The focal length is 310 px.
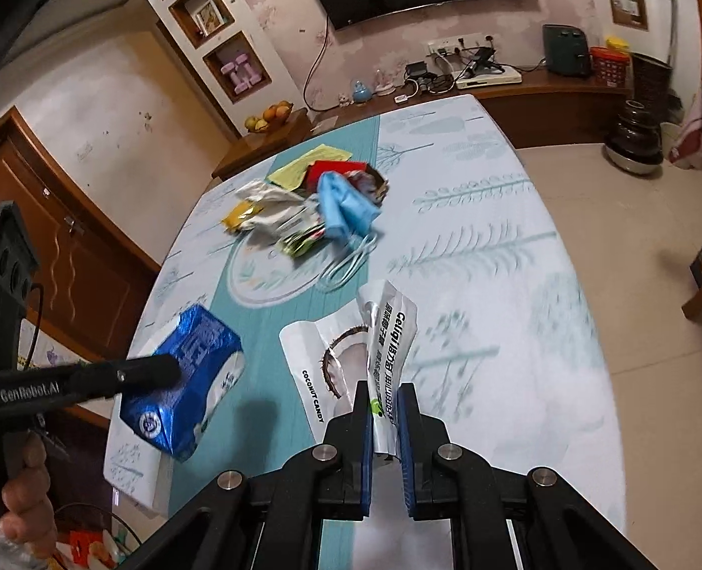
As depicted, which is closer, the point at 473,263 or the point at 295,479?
the point at 295,479

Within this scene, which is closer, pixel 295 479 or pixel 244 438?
pixel 295 479

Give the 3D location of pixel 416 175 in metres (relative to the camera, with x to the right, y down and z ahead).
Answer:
(0.078, -0.138, 0.363)

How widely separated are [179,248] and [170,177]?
7.758 ft

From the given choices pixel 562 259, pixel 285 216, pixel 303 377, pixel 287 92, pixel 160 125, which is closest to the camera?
pixel 303 377

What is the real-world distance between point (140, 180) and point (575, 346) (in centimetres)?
281.7

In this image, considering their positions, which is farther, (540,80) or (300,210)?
(540,80)

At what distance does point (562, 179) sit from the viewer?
1110 millimetres

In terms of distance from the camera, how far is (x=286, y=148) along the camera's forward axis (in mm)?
1358

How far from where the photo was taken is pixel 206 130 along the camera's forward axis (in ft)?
8.938

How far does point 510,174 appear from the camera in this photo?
30.1cm

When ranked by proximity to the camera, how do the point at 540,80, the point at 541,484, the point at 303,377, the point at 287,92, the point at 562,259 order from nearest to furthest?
the point at 541,484 → the point at 303,377 → the point at 562,259 → the point at 540,80 → the point at 287,92

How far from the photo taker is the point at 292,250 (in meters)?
0.350

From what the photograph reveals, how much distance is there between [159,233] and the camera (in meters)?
2.208

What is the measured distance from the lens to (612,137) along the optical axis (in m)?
0.982

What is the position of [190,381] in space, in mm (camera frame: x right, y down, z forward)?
(-102, 57, 167)

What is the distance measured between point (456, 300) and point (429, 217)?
10.8 centimetres

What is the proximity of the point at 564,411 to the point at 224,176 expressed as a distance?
171.1 cm

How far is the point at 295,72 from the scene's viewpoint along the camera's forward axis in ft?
4.807

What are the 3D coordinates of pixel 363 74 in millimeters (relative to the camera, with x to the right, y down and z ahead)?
(37, -1208, 1455)

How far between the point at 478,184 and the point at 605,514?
1.090 feet

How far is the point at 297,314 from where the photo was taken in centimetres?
30.4

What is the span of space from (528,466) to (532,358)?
0.077m
